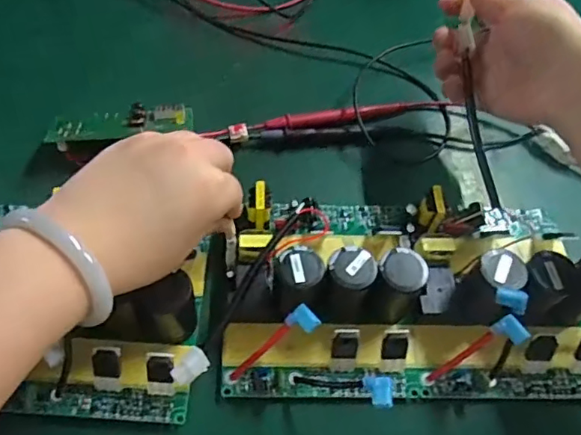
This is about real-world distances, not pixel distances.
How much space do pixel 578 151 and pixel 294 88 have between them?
0.325m

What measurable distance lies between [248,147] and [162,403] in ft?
0.652

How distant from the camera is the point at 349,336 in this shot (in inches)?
12.88

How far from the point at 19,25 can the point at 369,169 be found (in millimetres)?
362

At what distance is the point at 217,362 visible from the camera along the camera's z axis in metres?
0.335

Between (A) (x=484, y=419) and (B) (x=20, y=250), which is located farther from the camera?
(A) (x=484, y=419)

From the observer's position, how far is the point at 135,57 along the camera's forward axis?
554 mm

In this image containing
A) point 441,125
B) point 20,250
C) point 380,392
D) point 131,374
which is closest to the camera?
point 20,250

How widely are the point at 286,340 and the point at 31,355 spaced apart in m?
0.166

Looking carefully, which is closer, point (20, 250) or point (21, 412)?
point (20, 250)

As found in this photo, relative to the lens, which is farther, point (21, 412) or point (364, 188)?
point (364, 188)

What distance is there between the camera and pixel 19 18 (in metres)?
0.508

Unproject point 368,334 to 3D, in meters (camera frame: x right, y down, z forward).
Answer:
(0.050, 0.076, 0.353)

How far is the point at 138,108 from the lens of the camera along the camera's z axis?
0.411 m

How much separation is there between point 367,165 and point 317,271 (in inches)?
5.38

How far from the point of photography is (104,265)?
9.44 inches

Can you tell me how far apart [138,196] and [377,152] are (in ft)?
0.747

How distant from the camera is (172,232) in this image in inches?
10.39

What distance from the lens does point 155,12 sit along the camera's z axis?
542 mm

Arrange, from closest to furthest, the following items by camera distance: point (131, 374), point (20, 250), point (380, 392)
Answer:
point (20, 250) → point (380, 392) → point (131, 374)

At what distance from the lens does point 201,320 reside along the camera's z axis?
1.145ft

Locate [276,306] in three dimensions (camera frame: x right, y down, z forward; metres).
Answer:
(-0.009, 0.057, 0.344)

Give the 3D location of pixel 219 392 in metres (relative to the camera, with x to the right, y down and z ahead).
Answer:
(-0.043, 0.106, 0.327)
